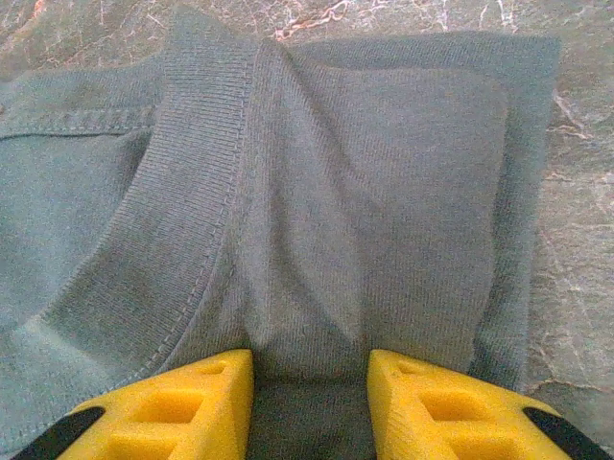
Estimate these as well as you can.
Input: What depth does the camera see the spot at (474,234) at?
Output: 89 millimeters
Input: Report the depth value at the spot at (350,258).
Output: 94 millimeters
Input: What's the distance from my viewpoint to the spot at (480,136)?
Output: 91 millimeters
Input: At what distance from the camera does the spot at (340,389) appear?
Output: 95 millimeters
